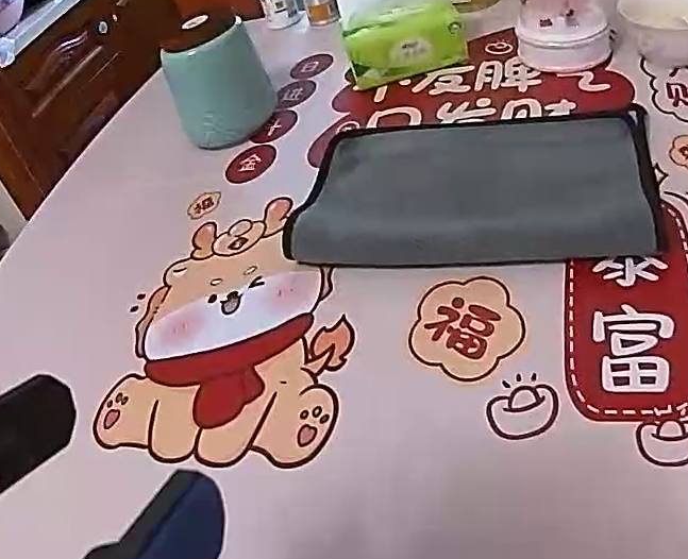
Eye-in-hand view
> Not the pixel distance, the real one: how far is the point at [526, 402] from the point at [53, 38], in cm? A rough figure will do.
169
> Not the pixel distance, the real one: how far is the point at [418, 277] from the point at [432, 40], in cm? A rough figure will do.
33
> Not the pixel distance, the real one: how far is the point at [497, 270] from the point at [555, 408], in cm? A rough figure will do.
13
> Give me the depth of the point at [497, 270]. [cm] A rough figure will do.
47
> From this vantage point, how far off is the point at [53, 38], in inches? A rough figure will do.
63
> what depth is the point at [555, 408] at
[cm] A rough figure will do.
38
